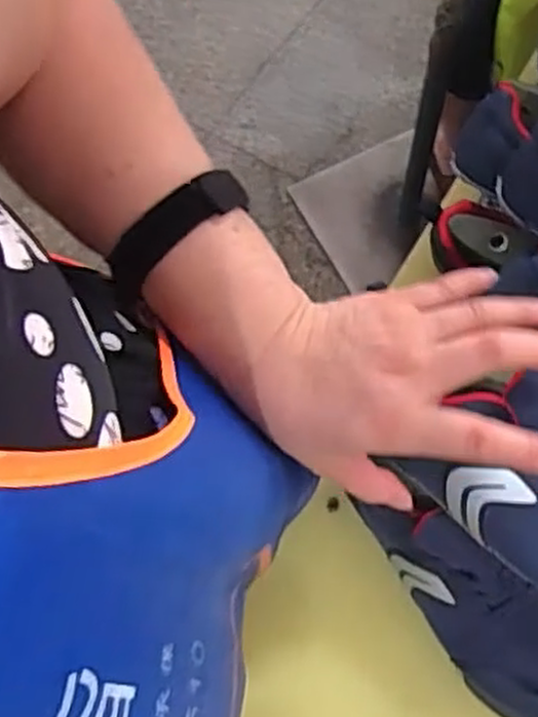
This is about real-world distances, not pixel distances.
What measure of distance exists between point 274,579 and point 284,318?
28.2 cm

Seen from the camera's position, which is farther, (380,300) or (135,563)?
(380,300)

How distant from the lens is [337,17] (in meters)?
1.697

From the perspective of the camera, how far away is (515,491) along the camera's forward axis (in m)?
0.457

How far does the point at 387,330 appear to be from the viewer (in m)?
0.388

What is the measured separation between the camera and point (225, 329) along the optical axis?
395 mm

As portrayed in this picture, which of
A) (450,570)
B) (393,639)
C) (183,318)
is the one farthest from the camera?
(393,639)

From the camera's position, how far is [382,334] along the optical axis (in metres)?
0.387

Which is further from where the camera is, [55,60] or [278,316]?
[278,316]

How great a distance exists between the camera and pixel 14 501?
0.662 feet

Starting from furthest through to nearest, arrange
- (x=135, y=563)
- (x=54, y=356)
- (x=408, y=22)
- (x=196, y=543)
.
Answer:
(x=408, y=22) → (x=196, y=543) → (x=135, y=563) → (x=54, y=356)

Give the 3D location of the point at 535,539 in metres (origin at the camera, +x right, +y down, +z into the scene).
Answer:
(0.160, 0.107, 0.464)

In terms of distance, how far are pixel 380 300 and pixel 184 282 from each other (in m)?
0.101

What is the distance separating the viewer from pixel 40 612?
8.38 inches

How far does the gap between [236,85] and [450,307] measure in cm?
137.6

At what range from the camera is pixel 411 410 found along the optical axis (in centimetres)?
37.9

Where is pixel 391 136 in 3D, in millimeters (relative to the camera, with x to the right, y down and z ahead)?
(258, -468, 1567)

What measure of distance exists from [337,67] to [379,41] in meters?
0.118

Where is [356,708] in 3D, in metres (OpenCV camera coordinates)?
(0.066, 0.240, 0.580)

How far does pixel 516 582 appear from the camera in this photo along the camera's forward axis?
0.520 meters

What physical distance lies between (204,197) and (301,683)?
37.4 centimetres

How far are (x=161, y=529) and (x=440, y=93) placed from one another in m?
1.105

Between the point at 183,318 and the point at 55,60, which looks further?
the point at 183,318
